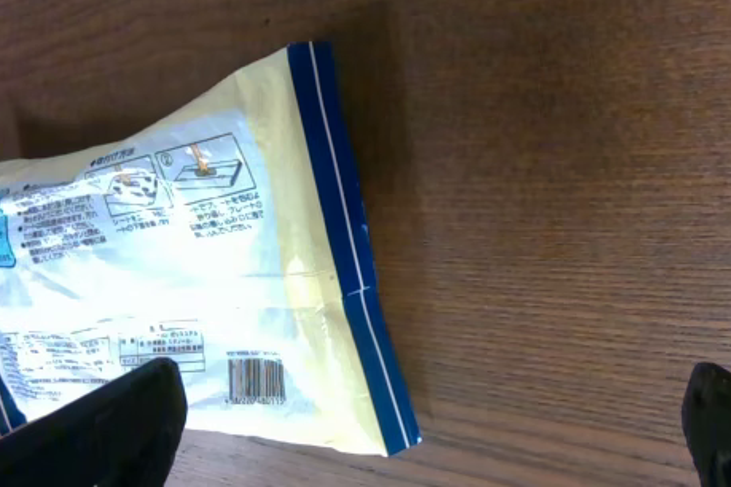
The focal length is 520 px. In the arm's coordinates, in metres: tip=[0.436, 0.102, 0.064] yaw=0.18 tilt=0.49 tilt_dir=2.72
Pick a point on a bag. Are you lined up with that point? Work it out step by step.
Bag: pixel (169, 242)
Where the gripper would land: (525, 278)
Gap right in the image ~ -0.121 m
Gap up in the image ~ 0.005 m
Image right, in the arm's axes = (cos(yaw), sin(yaw)) = (cos(0.18), sin(0.18)) = (0.984, 0.179)
Image up, in the arm's axes = (-sin(yaw), cos(yaw)) = (-0.179, 0.984)
Move = gap right * image right + gap up * image up = -0.121 * (0.984, 0.179) + 0.005 * (-0.179, 0.984) = (-0.120, -0.017) m
Goal = tip + move = (0.436, 0.102) + (-0.120, -0.017) = (0.316, 0.085) m
Length of the move = sqrt((-0.120)**2 + (-0.017)**2) = 0.121 m
Lined up (within 0.02 m)? 0.121 >= 0.02, so no
